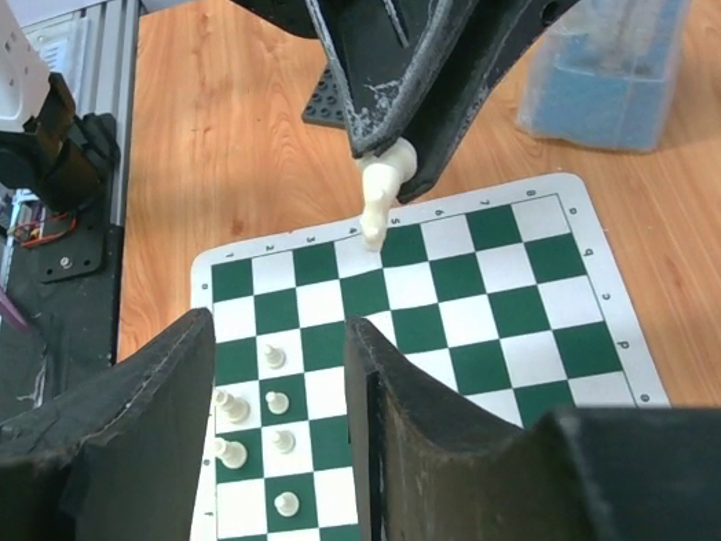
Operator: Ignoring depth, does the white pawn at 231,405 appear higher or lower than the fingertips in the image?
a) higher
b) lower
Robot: b)
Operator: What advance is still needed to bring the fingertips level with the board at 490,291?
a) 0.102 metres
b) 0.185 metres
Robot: b)
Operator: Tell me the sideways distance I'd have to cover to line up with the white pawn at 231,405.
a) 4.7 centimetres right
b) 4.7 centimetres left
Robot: b)
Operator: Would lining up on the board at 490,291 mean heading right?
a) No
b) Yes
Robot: b)
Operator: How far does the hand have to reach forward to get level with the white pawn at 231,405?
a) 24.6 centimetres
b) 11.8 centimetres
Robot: b)
